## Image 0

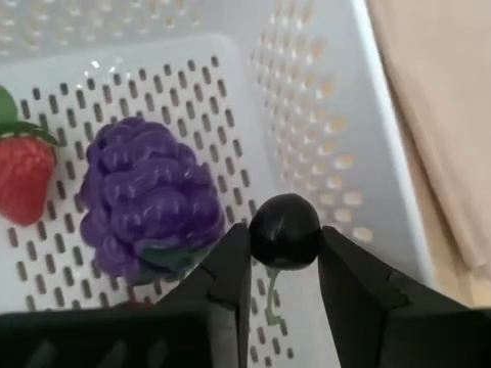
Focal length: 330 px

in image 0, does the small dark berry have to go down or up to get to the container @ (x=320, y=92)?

up

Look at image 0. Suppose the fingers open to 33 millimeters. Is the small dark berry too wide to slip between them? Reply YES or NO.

NO

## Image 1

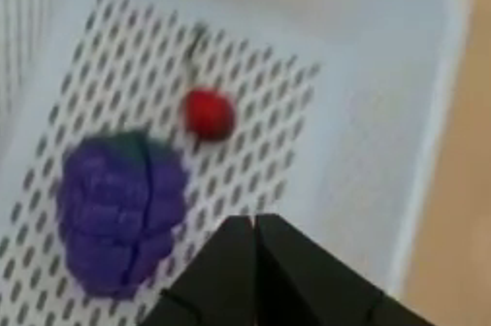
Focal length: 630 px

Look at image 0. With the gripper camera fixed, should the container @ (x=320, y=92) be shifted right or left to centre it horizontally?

left

